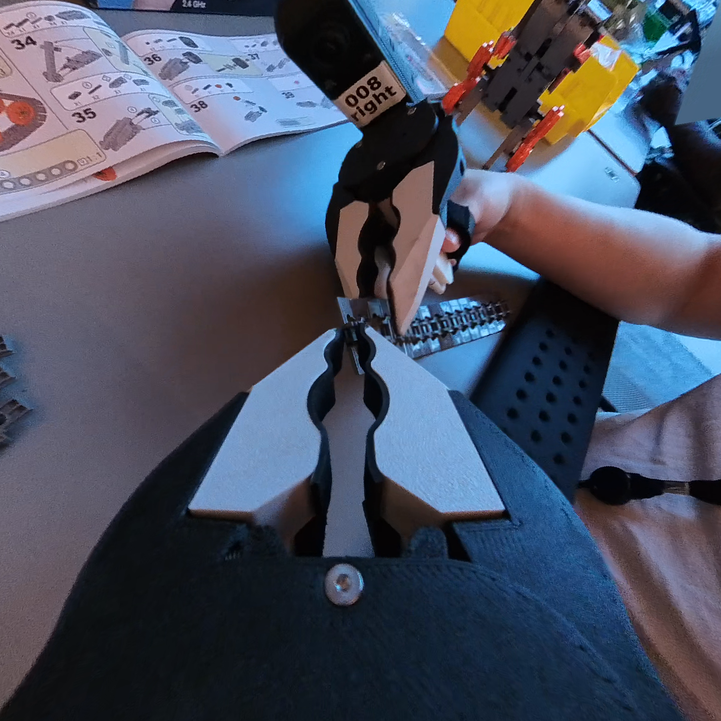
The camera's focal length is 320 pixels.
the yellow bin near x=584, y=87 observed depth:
19 inches
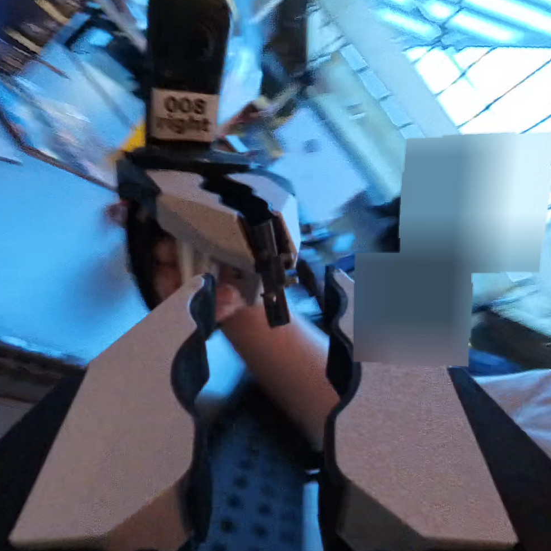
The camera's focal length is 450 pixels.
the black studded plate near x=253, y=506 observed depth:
10 inches
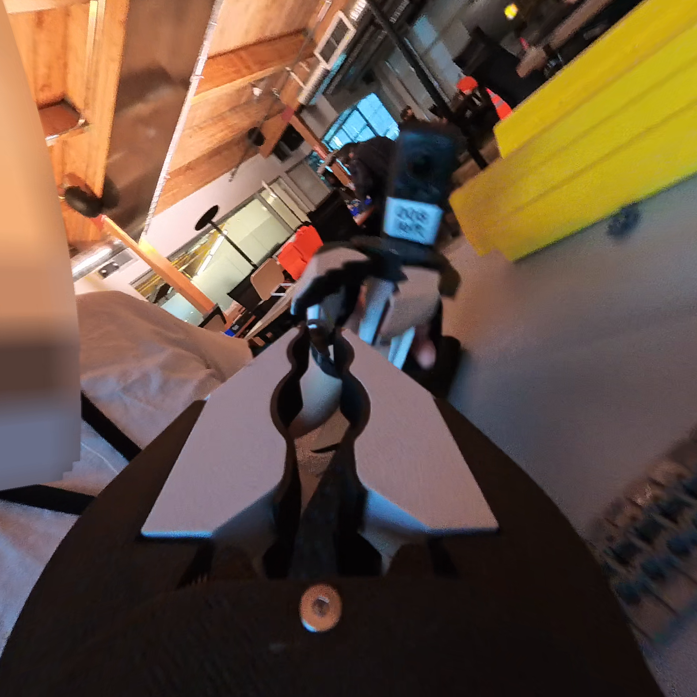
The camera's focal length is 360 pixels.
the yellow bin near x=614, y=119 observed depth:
11 inches
